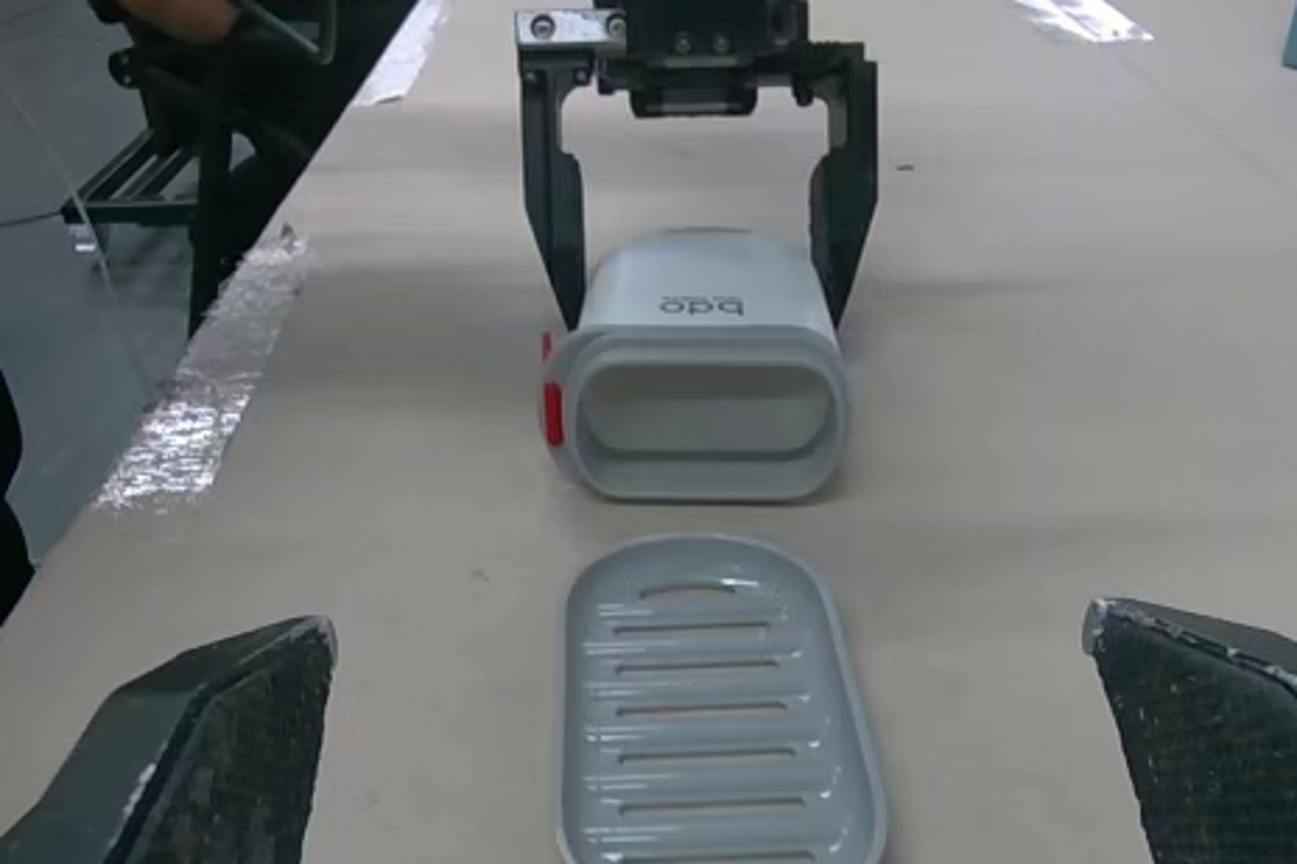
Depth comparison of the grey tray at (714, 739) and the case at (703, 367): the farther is the case.
